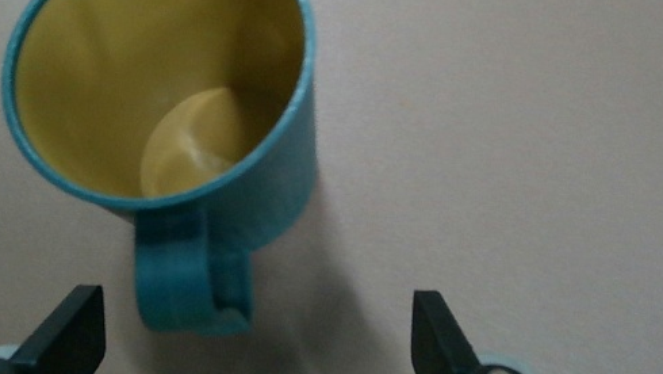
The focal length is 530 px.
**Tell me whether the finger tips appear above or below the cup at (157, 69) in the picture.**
below

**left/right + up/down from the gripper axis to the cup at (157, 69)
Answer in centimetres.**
4.1 left; 7.8 up

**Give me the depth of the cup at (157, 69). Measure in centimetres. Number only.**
19.9

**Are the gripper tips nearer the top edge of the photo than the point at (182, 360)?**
yes

